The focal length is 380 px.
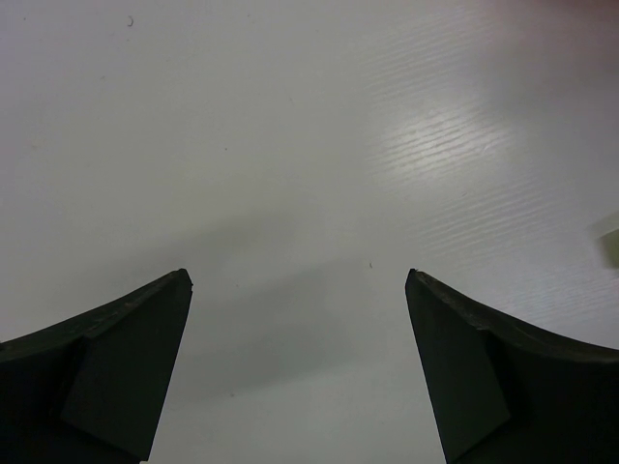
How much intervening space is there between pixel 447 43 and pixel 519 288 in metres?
0.177

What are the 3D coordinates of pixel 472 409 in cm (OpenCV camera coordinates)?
(3.8, 4.2, 8.9)

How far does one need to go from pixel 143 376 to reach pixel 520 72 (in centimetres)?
27.9

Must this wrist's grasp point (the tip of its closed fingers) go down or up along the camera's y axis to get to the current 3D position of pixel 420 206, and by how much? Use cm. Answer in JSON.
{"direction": "up", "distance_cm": 3.7}

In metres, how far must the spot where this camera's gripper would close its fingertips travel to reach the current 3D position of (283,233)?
0.128

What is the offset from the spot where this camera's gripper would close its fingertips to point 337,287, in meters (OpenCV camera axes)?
(0.024, 0.022, 0.127)

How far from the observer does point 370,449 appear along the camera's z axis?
0.945 ft

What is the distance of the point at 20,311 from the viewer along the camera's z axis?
29.9 cm

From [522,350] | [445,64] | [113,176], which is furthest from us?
[113,176]

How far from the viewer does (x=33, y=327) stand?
0.300 meters

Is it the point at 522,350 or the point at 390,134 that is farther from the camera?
the point at 390,134

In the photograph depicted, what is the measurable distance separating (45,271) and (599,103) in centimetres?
41.8

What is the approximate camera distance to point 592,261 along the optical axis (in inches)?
10.23

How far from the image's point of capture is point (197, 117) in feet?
0.891

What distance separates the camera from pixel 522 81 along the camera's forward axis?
9.90 inches

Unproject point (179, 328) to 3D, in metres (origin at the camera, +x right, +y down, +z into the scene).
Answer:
(-0.049, 0.035, 0.139)

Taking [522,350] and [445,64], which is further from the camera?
[445,64]

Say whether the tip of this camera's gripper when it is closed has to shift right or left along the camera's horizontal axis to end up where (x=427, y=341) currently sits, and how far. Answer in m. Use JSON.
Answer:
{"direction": "right", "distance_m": 0.044}

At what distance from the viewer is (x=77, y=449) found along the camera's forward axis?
0.081 metres

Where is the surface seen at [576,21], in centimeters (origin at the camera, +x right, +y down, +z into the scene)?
(17.2, -13.8, 24.5)

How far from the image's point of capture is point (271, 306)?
0.282 m

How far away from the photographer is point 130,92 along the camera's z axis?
274mm

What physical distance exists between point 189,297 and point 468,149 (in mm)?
207

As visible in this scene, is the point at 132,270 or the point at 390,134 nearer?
the point at 390,134

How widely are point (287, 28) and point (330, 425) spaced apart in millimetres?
292

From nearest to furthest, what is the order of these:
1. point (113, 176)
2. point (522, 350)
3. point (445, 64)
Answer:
point (522, 350)
point (445, 64)
point (113, 176)

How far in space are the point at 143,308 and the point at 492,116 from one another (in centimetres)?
24.6
